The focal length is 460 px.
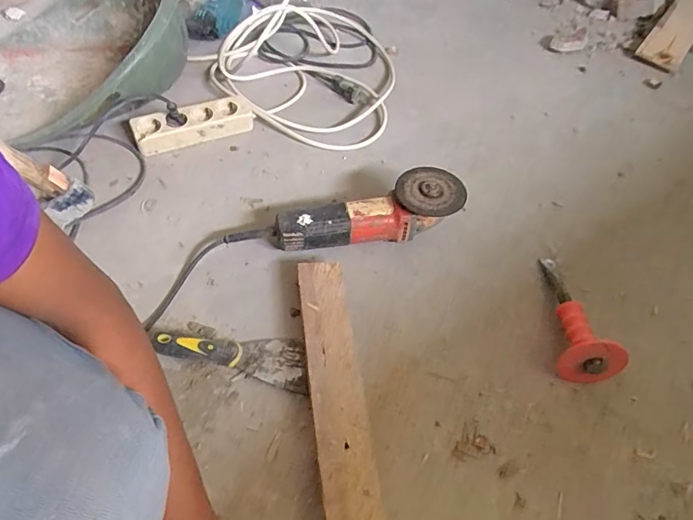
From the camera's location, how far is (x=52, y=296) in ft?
1.022

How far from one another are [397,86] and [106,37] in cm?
63.7

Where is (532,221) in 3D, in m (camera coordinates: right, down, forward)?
(0.311, -0.065, 0.765)

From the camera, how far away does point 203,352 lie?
54.4 cm

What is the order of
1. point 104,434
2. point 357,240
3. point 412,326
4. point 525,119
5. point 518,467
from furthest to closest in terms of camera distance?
1. point 525,119
2. point 357,240
3. point 412,326
4. point 518,467
5. point 104,434

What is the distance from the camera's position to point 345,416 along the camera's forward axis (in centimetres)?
48.8

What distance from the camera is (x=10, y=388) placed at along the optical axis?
22.6 centimetres

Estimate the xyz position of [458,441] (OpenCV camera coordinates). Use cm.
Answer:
(12.7, 20.7, 51.8)

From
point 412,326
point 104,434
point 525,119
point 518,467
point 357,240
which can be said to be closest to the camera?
point 104,434

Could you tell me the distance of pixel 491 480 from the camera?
496mm

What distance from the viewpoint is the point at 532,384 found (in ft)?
1.886

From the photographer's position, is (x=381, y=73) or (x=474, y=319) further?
(x=381, y=73)

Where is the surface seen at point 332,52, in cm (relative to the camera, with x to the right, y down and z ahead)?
(-3.2, -46.4, 102.1)

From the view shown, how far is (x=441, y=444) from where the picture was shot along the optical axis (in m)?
0.515

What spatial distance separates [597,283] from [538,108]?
461mm

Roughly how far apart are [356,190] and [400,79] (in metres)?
0.446

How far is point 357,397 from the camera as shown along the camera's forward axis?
0.502 meters

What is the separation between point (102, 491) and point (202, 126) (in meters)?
0.671

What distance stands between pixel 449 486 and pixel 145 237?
1.713 ft

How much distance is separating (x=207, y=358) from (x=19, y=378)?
0.318 metres

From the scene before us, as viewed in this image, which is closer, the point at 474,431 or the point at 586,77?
the point at 474,431

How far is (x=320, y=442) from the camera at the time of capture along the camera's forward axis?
0.473 m

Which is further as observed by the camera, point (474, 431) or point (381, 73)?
point (381, 73)
